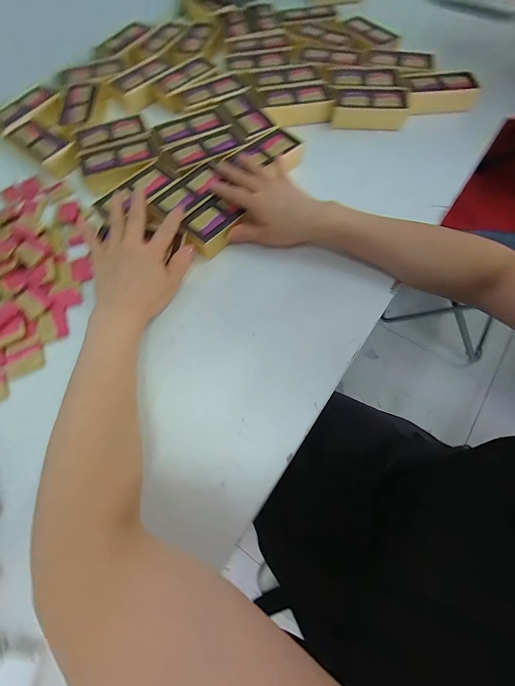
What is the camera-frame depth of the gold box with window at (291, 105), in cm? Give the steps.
Opposite edges: (261, 108), (334, 100)
Physical size across the line of sight ≈ 12.2 cm
Size in the image = √((334 - 261)² + (108 - 100)²) = 73 px
Focal length ≈ 290 px
Distance = focal length × physical size / size in the image = 290 × 12.2 / 73 = 48.5 cm
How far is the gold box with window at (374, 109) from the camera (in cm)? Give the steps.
Opposite edges: (333, 109), (408, 109)
Physical size across the line of sight ≈ 12.7 cm
Size in the image = 408 - 333 = 75 px
Distance = focal length × physical size / size in the image = 290 × 12.7 / 75 = 49.1 cm
